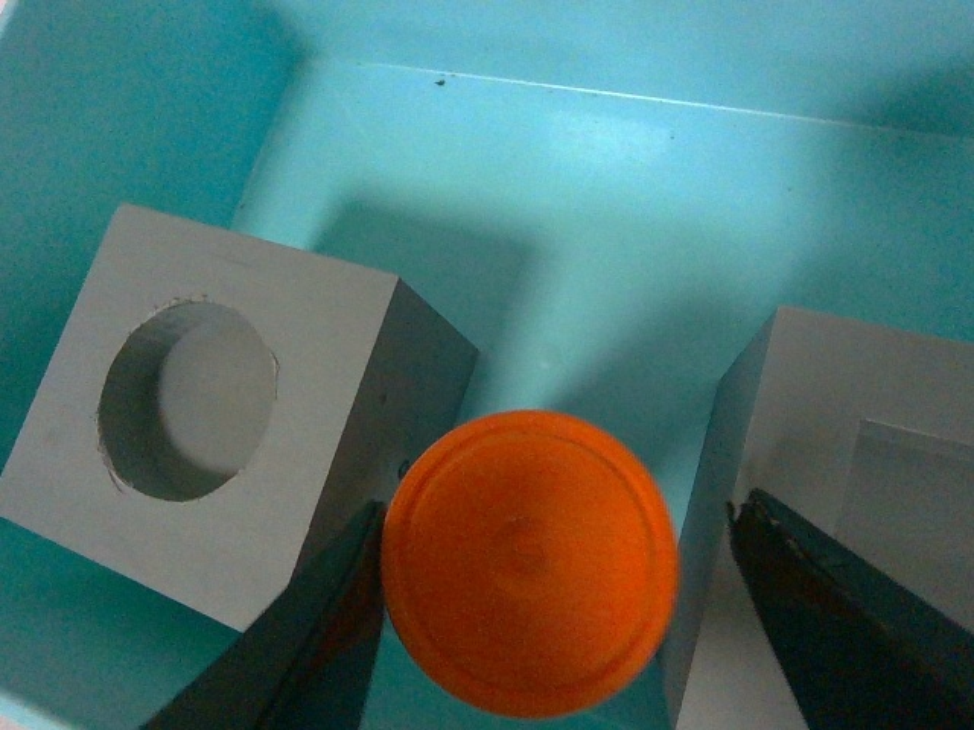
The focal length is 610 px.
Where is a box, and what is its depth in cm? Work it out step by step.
Location: (245, 388)
Edge pixels: (163, 593), (312, 255)
Apparent span = √((312 − 163)² + (593 − 255)²) = 369 px
True span ≈ 9.1 cm
Depth = focal length × true span ÷ apparent span = 610 × 9.1 ÷ 369 = 15.0 cm
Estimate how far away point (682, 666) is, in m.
0.126
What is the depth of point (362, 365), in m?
0.148
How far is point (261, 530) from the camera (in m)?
0.144
